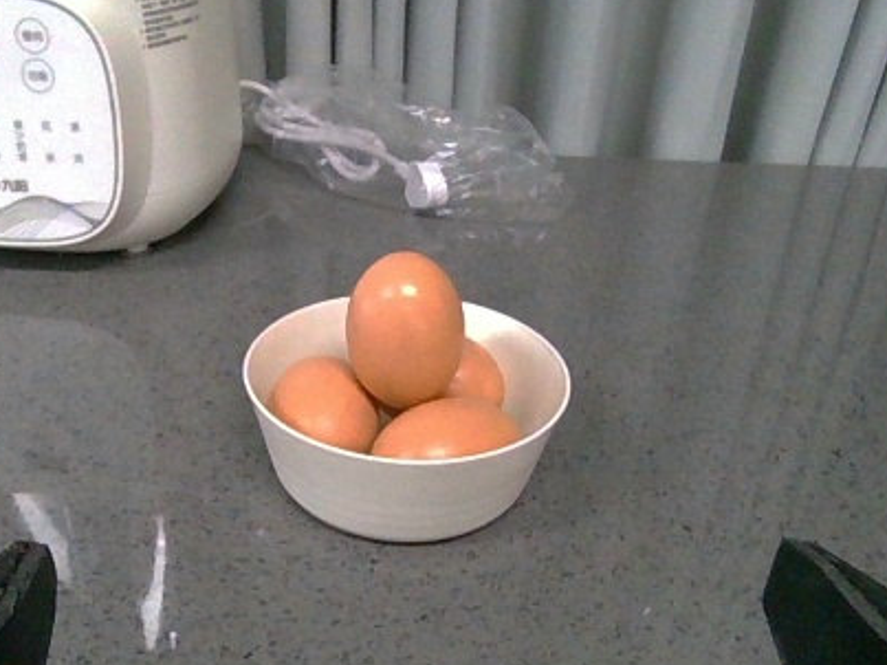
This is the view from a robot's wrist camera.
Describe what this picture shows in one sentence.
A white bowl holding brown eggs sits on a dark grey countertop, with a white appliance, a cord in clear plastic and a pale curtain behind it.

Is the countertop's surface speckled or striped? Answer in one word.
Speckled

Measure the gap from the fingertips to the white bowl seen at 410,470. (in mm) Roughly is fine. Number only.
176

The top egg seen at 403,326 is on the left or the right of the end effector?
right

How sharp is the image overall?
Slightly soft and grainy

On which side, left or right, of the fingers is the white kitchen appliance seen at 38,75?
left

